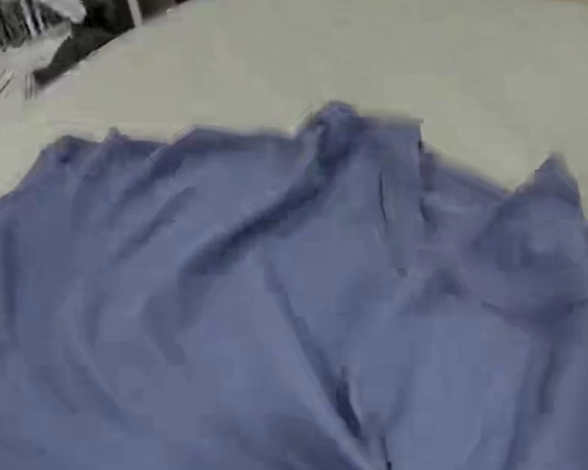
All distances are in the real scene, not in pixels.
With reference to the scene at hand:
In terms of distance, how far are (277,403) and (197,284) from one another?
0.212 ft

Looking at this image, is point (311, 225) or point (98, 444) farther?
point (311, 225)

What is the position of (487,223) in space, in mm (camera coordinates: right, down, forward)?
(80, -7, 168)

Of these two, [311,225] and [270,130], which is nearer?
[311,225]

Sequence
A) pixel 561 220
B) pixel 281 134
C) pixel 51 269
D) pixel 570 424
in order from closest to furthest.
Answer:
1. pixel 570 424
2. pixel 561 220
3. pixel 51 269
4. pixel 281 134

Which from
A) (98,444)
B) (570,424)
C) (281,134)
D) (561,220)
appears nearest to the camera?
(570,424)

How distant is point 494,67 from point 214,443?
329 mm

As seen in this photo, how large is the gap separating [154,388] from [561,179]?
0.205m

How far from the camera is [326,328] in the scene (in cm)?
14.7

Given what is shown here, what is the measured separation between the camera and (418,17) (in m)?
0.420

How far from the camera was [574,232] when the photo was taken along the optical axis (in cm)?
15.7

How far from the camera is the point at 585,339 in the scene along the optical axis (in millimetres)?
123

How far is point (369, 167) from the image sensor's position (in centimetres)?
20.9

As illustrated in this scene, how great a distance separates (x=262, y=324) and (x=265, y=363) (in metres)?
0.016

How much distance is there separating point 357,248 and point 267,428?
0.079 m

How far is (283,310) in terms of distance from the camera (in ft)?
0.510

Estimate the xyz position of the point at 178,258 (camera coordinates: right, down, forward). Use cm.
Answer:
(-5.0, 0.9, 18.4)

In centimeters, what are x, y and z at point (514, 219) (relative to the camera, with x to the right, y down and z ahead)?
(9.2, -0.9, 16.6)

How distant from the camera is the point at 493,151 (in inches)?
8.82

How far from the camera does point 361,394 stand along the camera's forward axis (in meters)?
0.127

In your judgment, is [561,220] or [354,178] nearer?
[561,220]

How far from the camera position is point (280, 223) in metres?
0.192

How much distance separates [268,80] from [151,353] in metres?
0.236
